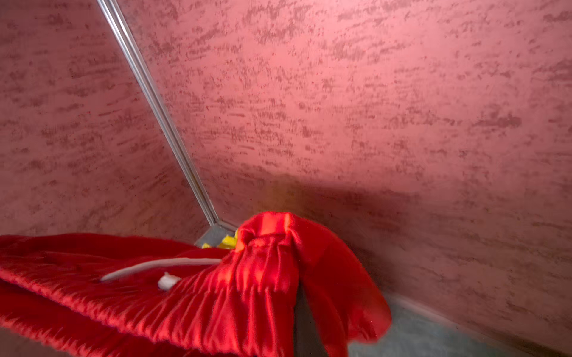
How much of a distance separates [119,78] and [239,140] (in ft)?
1.374

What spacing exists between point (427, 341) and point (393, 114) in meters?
0.489

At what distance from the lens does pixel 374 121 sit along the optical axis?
1.110 ft

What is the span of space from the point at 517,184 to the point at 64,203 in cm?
96.4

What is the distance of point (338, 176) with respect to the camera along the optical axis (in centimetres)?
44.1

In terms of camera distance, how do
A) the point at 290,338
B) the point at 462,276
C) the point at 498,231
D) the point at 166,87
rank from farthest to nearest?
the point at 166,87
the point at 462,276
the point at 498,231
the point at 290,338

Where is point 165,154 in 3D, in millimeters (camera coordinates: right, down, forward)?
(-437, -69, 749)

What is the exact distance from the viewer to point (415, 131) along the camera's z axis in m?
0.313

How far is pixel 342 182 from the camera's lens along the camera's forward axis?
1.452 feet

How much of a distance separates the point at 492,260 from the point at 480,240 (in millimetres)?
46

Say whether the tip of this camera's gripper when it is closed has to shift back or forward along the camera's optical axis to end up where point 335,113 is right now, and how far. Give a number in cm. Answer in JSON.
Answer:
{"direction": "forward", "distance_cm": 27.2}

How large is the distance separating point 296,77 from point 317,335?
375 millimetres

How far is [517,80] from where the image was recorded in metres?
0.231

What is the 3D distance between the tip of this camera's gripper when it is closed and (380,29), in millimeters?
322

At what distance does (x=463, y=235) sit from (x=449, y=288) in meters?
0.160

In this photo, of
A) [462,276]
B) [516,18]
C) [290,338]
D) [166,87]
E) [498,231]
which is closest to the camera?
[290,338]

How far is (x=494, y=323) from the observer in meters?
0.425

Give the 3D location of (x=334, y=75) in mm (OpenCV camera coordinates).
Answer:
(85, -154, 333)

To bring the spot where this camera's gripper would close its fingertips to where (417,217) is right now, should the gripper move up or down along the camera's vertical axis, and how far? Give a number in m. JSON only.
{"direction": "down", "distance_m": 0.030}

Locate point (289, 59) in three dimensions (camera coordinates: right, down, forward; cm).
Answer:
(1.2, -19.3, 36.0)

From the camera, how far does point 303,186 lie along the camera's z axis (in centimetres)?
51.6

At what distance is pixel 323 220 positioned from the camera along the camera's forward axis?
21.46 inches

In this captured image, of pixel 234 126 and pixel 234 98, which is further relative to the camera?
pixel 234 126

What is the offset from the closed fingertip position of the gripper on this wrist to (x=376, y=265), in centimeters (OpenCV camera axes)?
(24.7, 17.6, 43.3)

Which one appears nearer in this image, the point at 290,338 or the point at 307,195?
the point at 290,338

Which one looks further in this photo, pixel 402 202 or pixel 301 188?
pixel 301 188

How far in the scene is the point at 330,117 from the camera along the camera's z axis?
1.232 feet
